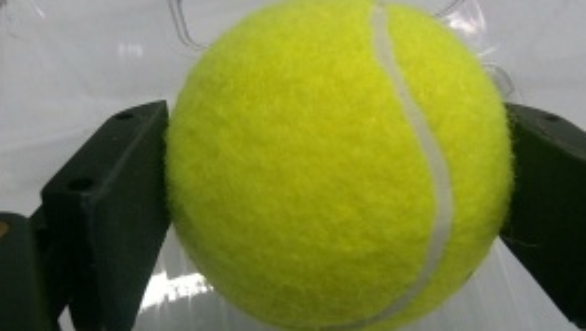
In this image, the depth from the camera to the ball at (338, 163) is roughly 7.7 cm.
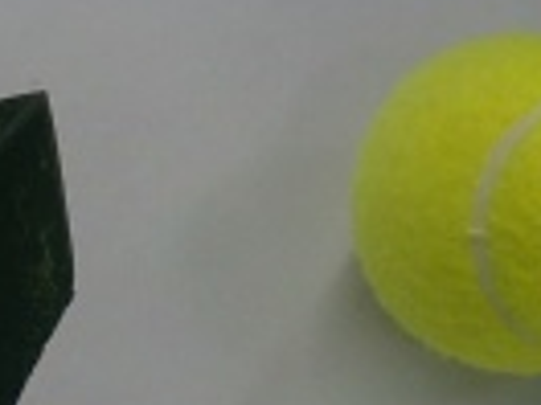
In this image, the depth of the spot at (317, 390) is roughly 18.3 cm.
